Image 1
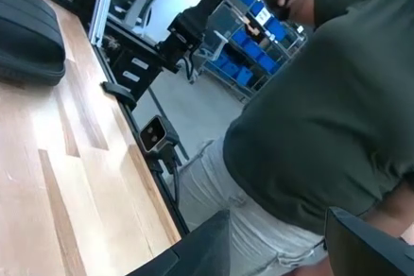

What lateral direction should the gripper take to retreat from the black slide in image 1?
right
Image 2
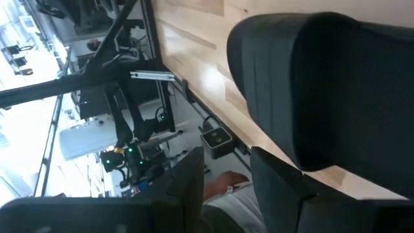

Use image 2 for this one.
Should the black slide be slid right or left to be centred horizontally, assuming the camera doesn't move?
left
